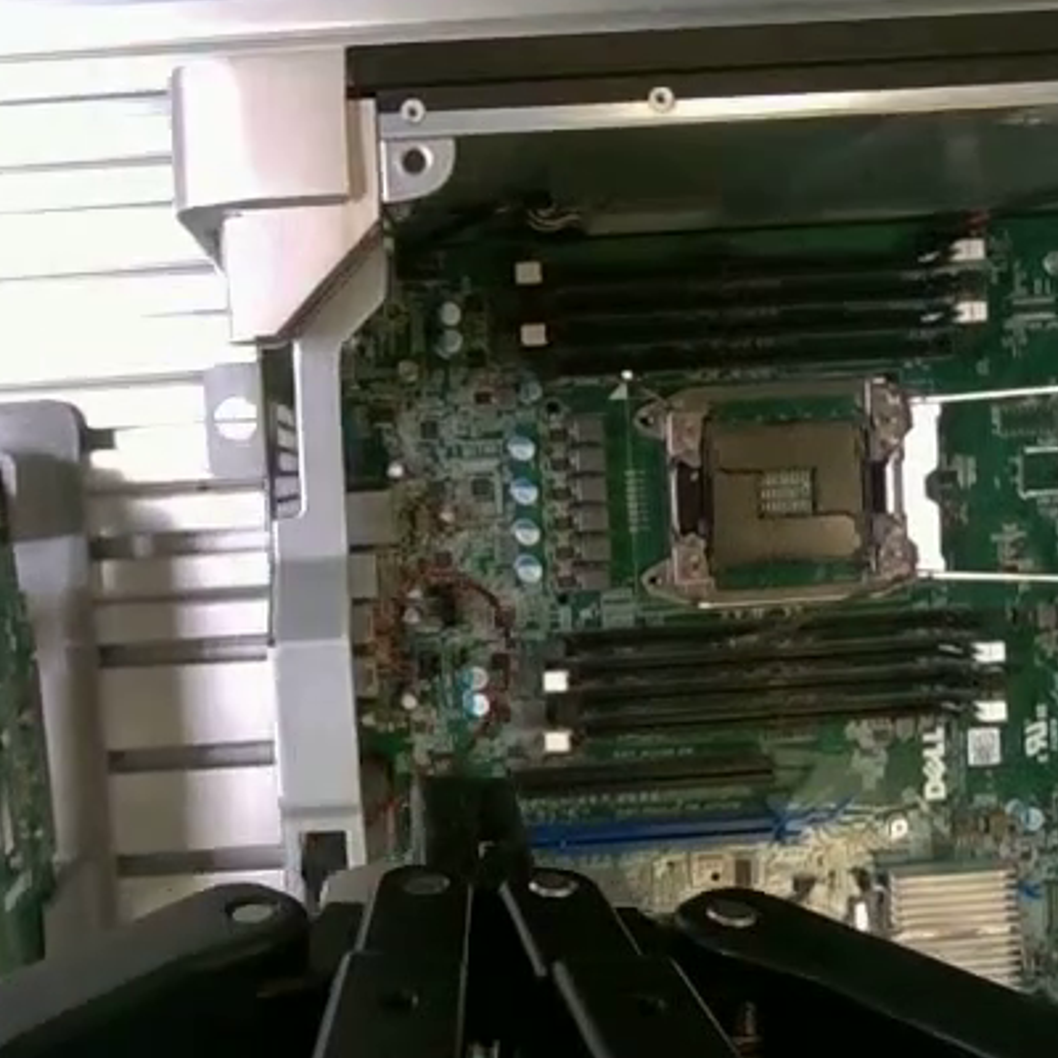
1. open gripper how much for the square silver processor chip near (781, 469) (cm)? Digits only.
8.0
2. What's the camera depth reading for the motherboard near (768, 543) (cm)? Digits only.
36.4
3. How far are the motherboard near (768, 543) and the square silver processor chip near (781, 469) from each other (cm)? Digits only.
2.6
